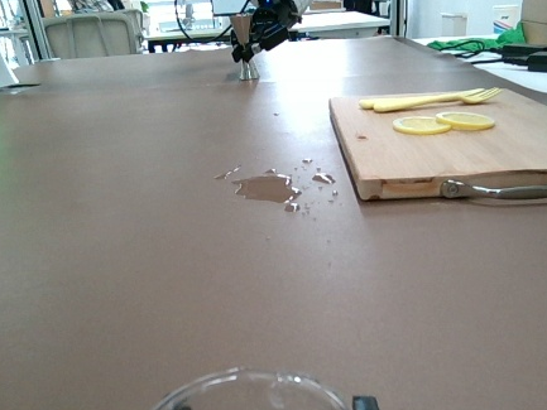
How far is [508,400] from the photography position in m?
0.175

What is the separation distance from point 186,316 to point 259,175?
215 mm

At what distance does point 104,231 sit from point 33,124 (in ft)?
1.514

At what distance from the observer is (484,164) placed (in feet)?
1.228

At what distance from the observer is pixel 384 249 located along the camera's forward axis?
0.973 feet

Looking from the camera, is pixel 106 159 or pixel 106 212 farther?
pixel 106 159

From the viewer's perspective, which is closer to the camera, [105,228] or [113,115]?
[105,228]

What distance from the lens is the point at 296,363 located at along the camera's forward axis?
8.13 inches

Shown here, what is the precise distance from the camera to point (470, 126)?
0.466 m

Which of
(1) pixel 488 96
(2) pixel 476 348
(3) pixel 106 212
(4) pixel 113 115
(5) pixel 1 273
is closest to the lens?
(2) pixel 476 348

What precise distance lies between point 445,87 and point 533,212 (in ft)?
1.623

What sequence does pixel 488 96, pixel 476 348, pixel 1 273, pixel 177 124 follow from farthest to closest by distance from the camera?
pixel 177 124, pixel 488 96, pixel 1 273, pixel 476 348

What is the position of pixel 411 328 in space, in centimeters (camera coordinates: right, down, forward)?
(6.4, 5.8, 22.1)

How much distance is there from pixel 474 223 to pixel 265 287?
0.494 ft

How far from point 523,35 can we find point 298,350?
125.6 centimetres

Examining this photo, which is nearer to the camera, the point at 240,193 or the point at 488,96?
the point at 240,193

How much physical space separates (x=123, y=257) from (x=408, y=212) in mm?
196

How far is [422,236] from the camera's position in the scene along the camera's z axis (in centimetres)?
30.7

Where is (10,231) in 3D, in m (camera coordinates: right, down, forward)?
(-0.194, 0.020, 0.372)

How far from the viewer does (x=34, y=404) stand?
199 mm

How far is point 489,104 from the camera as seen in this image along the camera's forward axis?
568mm

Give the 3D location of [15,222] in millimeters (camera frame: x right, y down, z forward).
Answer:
(-198, 14, 387)

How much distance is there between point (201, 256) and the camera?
309 mm
